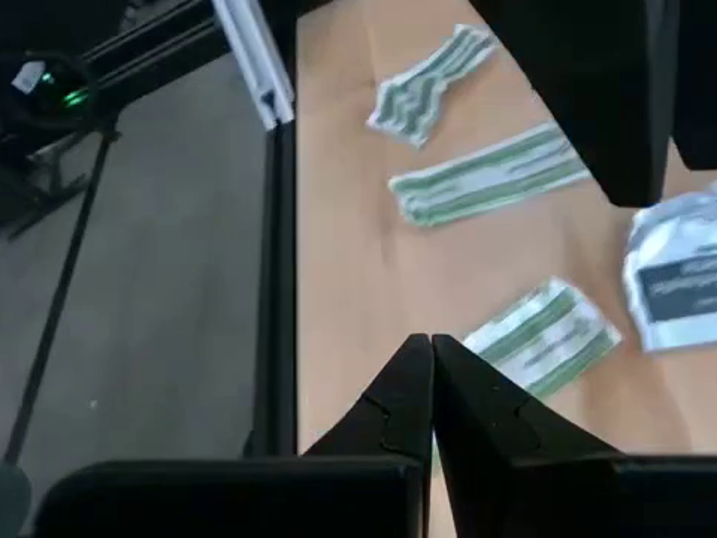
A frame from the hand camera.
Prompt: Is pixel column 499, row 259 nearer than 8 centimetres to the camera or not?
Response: no

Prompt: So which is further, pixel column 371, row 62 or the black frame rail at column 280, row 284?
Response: pixel column 371, row 62

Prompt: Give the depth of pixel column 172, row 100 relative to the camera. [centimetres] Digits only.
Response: 38.1

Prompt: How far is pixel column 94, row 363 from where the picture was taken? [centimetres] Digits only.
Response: 155.7

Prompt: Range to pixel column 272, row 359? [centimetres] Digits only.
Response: 21.8

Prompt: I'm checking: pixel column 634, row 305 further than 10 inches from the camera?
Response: no

